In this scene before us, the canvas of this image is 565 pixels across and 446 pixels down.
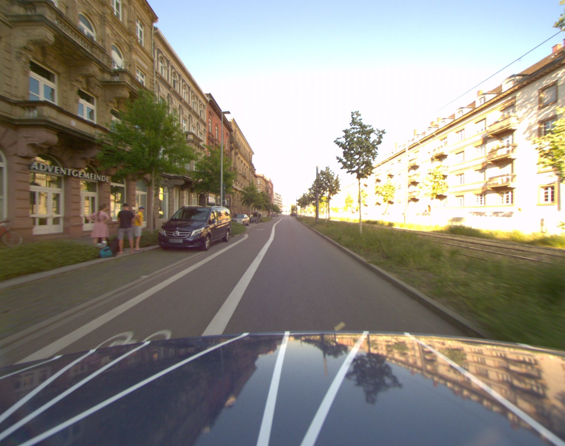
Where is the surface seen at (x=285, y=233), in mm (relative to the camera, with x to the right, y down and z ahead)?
(261, 819, 19096)

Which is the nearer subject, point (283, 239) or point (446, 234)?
point (283, 239)

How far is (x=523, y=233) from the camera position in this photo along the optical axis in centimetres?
1157

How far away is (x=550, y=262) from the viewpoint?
24.2ft

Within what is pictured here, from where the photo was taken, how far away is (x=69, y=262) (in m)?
6.47

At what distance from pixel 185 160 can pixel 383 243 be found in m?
9.57

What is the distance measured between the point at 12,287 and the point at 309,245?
30.8ft

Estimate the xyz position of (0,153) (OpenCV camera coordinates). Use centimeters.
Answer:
(-1103, -274, 928)

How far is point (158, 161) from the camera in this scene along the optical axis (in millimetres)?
10913

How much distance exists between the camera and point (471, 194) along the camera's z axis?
101 ft

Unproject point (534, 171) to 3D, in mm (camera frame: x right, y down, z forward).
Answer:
(25335, -5189, 22640)

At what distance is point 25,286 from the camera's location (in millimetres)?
5188

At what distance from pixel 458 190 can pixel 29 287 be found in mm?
42374

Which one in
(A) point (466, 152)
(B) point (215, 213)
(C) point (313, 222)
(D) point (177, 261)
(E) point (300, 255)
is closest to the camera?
(D) point (177, 261)

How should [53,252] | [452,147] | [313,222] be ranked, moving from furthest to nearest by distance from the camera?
[452,147], [313,222], [53,252]

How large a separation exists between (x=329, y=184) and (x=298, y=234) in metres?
6.40

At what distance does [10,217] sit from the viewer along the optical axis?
962 centimetres

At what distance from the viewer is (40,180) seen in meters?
12.9

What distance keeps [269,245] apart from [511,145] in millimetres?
29466

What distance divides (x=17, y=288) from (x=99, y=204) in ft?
35.0

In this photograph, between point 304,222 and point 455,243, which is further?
point 304,222

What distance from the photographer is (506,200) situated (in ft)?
85.6

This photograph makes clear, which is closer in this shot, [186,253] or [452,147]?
[186,253]
